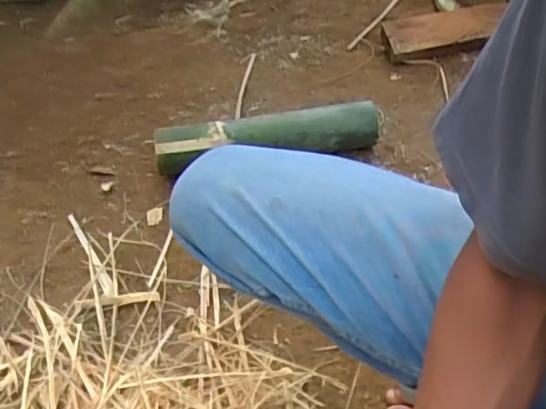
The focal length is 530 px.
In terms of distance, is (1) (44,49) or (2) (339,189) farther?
(1) (44,49)

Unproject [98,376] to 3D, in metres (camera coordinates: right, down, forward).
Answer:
(-0.217, 0.215, 0.672)

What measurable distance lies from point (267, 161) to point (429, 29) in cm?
76.4

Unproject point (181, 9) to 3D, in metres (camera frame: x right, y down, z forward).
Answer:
(-0.231, -0.494, 1.359)

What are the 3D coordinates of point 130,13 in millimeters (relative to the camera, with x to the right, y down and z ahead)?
(-355, -476, 1336)

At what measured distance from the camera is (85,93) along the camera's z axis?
1097mm

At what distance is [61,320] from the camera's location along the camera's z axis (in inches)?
27.77

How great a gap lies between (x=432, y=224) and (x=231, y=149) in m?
0.200

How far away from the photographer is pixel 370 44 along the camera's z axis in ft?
3.917

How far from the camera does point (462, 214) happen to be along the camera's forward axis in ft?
1.510

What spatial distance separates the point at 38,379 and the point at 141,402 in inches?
5.76

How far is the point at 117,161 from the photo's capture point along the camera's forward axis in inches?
37.99

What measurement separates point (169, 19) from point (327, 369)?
999 mm

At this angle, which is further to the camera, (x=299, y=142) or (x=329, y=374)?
(x=299, y=142)

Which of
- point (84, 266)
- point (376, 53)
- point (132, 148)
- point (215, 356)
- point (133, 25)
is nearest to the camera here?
point (215, 356)

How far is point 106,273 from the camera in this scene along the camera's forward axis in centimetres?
78.8

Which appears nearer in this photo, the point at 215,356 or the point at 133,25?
the point at 215,356

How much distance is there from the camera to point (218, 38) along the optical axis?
48.97 inches

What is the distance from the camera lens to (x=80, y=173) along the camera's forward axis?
0.951 meters

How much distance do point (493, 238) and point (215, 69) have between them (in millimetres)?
934

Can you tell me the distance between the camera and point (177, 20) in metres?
1.331

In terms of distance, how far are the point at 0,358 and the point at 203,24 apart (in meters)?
0.879

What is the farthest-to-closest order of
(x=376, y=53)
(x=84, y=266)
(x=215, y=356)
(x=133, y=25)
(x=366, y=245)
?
1. (x=133, y=25)
2. (x=376, y=53)
3. (x=84, y=266)
4. (x=215, y=356)
5. (x=366, y=245)
